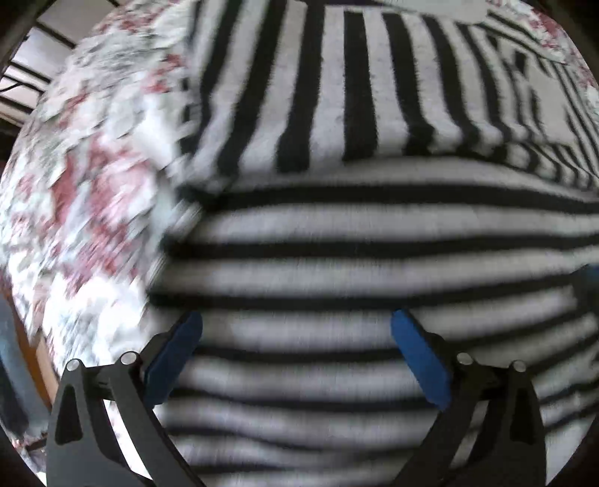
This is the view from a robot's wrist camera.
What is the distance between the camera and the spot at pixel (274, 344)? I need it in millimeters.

96

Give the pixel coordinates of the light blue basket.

not visible

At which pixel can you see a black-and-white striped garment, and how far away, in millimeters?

(356, 240), 95 mm

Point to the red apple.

not in the image

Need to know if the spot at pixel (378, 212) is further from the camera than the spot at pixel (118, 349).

no

